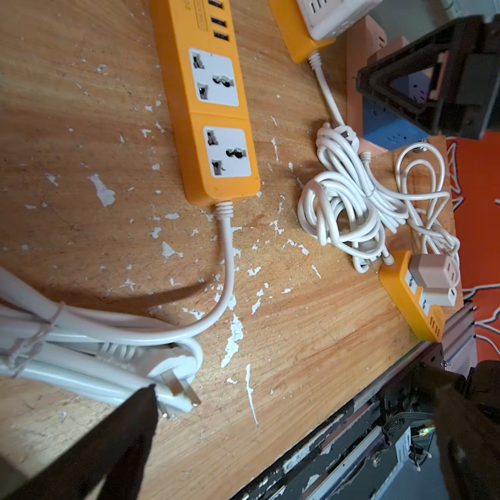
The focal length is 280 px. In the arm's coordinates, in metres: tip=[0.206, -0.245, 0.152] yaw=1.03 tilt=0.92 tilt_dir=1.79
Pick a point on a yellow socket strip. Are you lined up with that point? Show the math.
Yellow socket strip: at (194, 30)
Going straight down, the gripper lands at: (178, 347)
Gap right in the picture ≈ 0.003 m
Gap up in the picture ≈ 0.193 m
Picture right, in the arm's axes = (cos(yaw), sin(yaw)) = (cos(1.03), sin(1.03)) = (0.515, 0.857)
Picture up, in the arm's axes = (-sin(yaw), cos(yaw)) = (-0.857, 0.515)
Move = gap right * picture right + gap up * picture up = 0.003 * (0.515, 0.857) + 0.193 * (-0.857, 0.515) = (-0.164, 0.102) m
New position = tip + move = (0.206, -0.245) + (-0.164, 0.102) = (0.042, -0.143) m
Distance to move = sqrt((-0.164)^2 + 0.102^2) = 0.193 m
Lined up (within 0.02 m)? 0.193 >= 0.02, so no
